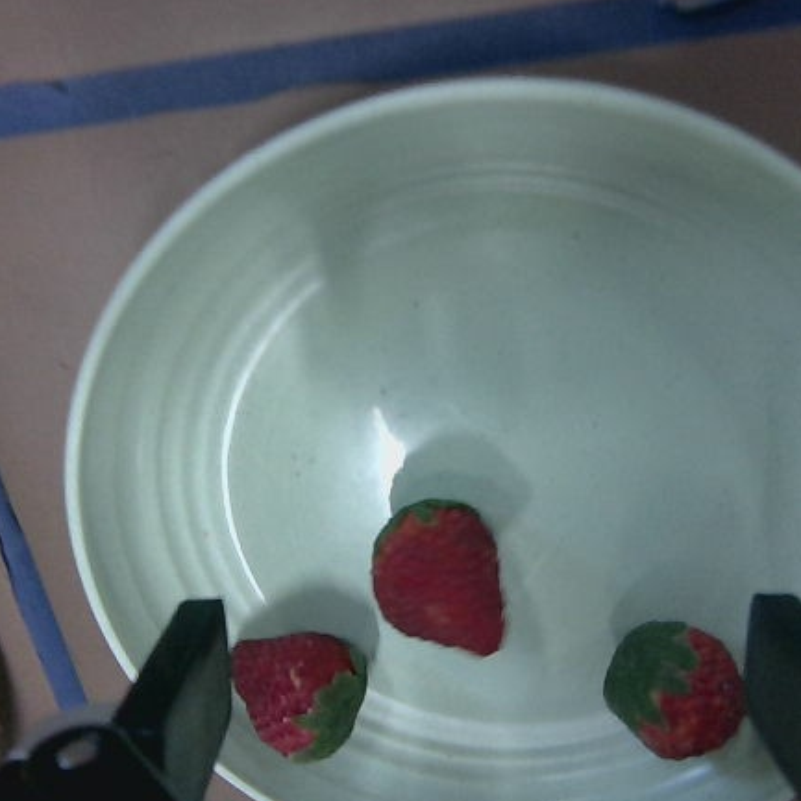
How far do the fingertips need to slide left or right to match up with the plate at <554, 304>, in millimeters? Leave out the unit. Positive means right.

16

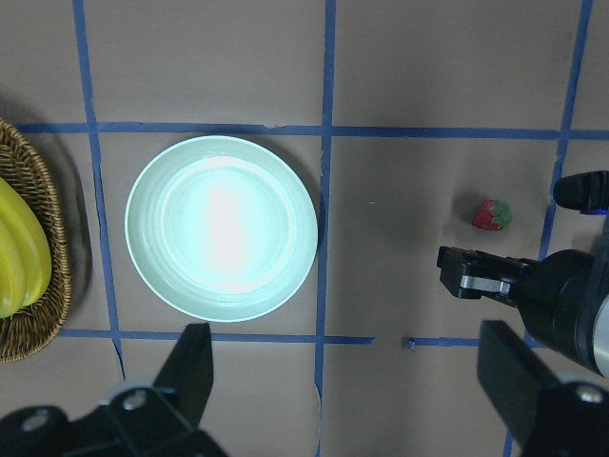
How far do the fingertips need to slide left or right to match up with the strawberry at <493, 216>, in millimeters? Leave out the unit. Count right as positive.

161

